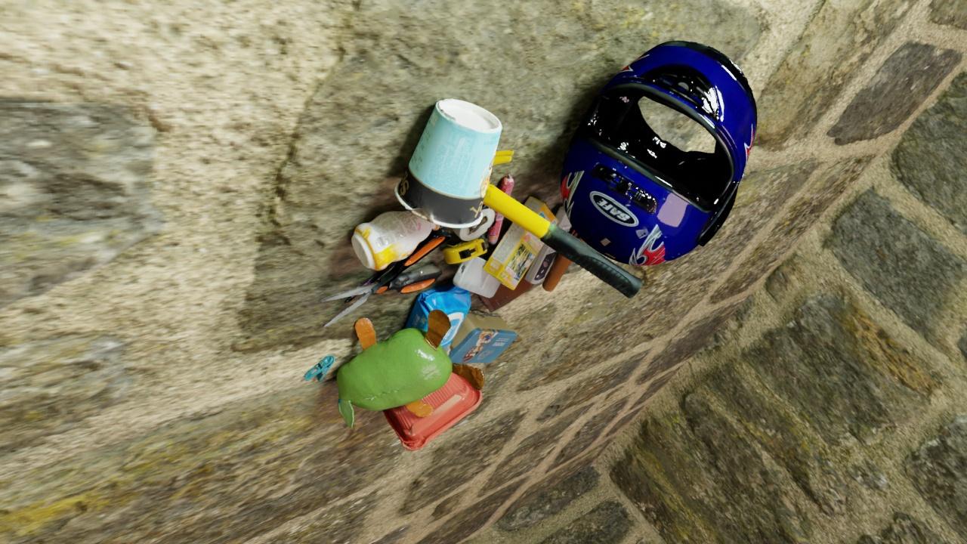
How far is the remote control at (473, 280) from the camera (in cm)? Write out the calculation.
Edge pixels: (459, 266), (499, 287)
Physical span across the view ~ 7.2 cm
Span in pixels = sqrt((499 - 459)**2 + (287 - 266)**2) = 45 px
Focal length ~ 690 px
Distance from the camera = focal length * physical span / span in pixels = 690 * 7.2 / 45 = 110.4 cm
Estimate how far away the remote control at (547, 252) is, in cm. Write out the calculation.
Edge pixels: (564, 210), (530, 283)
Physical span across the view ~ 14.0 cm
Span in pixels = sqrt((564 - 530)**2 + (283 - 210)**2) = 81 px
Distance from the camera = focal length * physical span / span in pixels = 690 * 14.0 / 81 = 119.3 cm
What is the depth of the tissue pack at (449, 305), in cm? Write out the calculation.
Edge pixels: (469, 292), (442, 347)
Physical span across the view ~ 10.2 cm
Span in pixels = sqrt((469 - 442)**2 + (347 - 292)**2) = 61 px
Distance from the camera = focal length * physical span / span in pixels = 690 * 10.2 / 61 = 115.4 cm
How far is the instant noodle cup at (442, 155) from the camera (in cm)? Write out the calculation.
Edge pixels: (482, 107), (430, 221)
Physical span across the view ~ 14.5 cm
Span in pixels = sqrt((482 - 430)**2 + (221 - 107)**2) = 125 px
Distance from the camera = focal length * physical span / span in pixels = 690 * 14.5 / 125 = 80.0 cm
